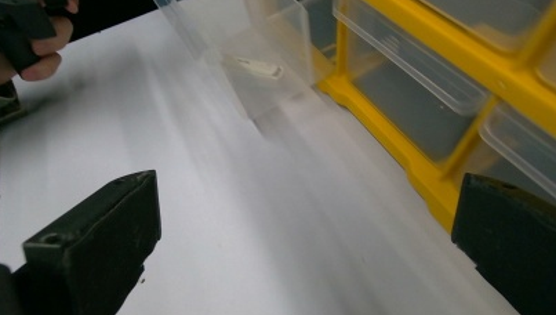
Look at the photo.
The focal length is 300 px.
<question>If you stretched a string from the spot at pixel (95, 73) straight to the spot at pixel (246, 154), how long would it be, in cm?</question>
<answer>About 23.5 centimeters</answer>
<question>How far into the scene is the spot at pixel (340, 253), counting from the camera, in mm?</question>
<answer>About 212 millimeters</answer>
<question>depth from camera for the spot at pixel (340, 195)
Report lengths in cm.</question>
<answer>About 23.5 centimeters</answer>
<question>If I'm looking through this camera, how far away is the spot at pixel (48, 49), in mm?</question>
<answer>About 286 millimeters</answer>
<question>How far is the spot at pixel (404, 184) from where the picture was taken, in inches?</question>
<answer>About 9.2 inches</answer>
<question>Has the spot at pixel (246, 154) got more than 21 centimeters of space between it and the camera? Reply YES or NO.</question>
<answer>YES</answer>
